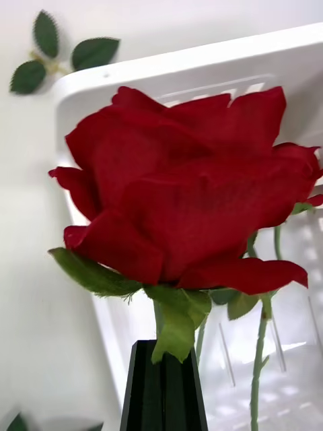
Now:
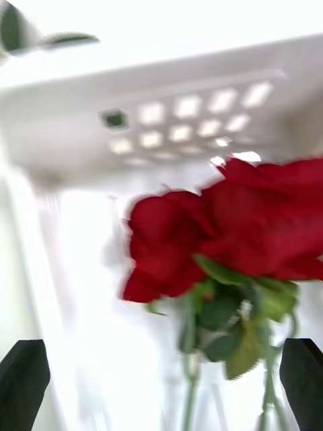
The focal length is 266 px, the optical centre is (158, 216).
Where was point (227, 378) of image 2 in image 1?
[229, 319]
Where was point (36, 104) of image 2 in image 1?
[88, 105]
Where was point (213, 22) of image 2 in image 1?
[217, 22]
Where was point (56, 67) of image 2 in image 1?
[106, 78]
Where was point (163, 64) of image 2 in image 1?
[182, 74]
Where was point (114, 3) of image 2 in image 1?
[131, 7]
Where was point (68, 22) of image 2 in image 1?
[92, 26]
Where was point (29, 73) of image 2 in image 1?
[87, 84]
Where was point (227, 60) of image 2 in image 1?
[229, 69]
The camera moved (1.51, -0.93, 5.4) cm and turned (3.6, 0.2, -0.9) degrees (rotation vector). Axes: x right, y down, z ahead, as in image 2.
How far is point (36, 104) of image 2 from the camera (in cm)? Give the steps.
Same point in image 1: (88, 105)
Lens distortion: small
Without the rotation = (88, 105) rotated by (-3.6, -0.2, 0.9) degrees = (90, 123)
Parallax in x = 90 - 36 = 54 px
Pixels from centre = 90 - 158 = -68 px
Depth = (focal length · move right - pixels from centre · move ahead) / parallax = (266 · 1.51 - (-68) · 5.4) / 54 = (401.66 - (-367.2)) / 54 = 768.86 / 54 = 14.2 cm
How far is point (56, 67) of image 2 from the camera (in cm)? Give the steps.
Same point in image 1: (106, 78)
Lens distortion: small
Without the rotation = (106, 78) rotated by (-3.6, -0.2, 0.9) degrees = (109, 98)
Parallax in x = 109 - 56 = 53 px
Pixels from centre = 109 - 158 = -49 px
Depth = (focal length · move right - pixels from centre · move ahead) / parallax = (266 · 1.51 - (-49) · 5.4) / 53 = (401.66 - (-264.6)) / 53 = 666.26 / 53 = 12.6 cm
